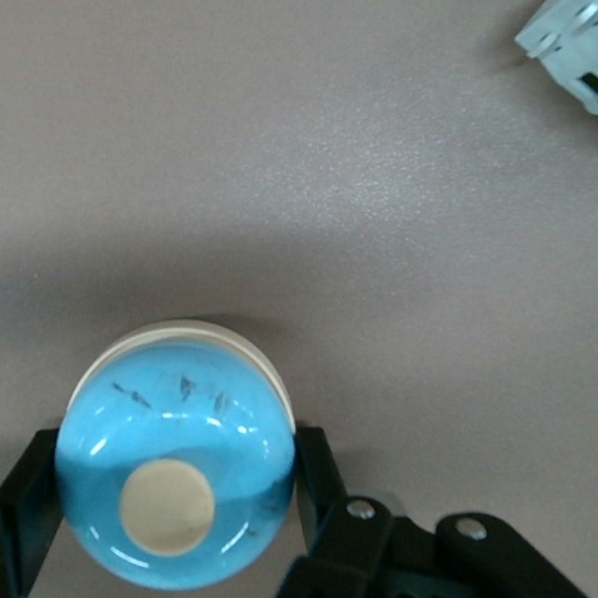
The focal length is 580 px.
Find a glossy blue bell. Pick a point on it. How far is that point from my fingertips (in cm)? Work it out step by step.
Where the fingertips would meet: pixel (179, 453), depth ~ 16.4 cm
Glossy blue bell: pixel (175, 481), depth ~ 12.1 cm
Forward = object depth - fingertip depth = 12.1 - 16.4 = -4.3 cm
Right of the fingertips ~ 0.2 cm
Down from the fingertips ~ -1.0 cm
Distance = sqrt(forward**2 + right**2 + down**2) = sqrt((-4.3)**2 + 0.2**2 + (-1.0)**2) = 4.4 cm
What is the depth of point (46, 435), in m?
0.149
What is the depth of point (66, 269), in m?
0.162
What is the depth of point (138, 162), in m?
0.161
